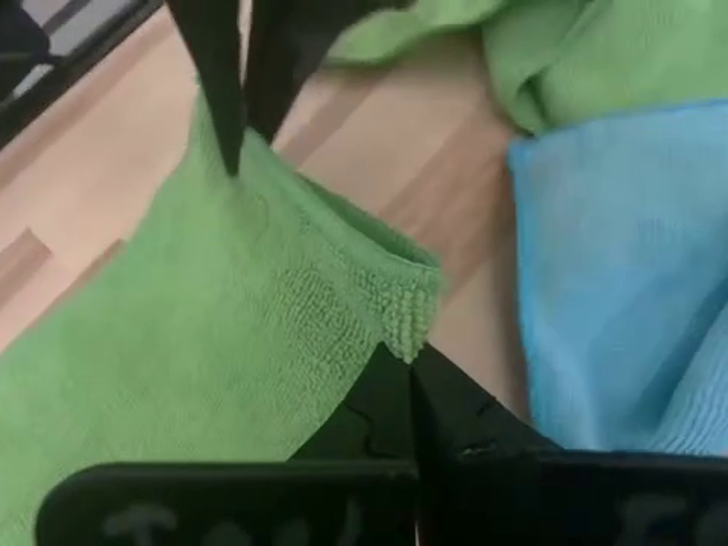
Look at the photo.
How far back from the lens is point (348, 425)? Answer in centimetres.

approx. 6.6 cm

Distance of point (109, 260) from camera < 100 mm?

no

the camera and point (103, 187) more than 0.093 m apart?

yes

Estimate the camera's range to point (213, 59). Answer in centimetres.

approx. 13.5 cm

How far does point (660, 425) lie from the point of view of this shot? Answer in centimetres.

approx. 15.5 cm

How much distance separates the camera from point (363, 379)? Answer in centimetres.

approx. 8.4 cm

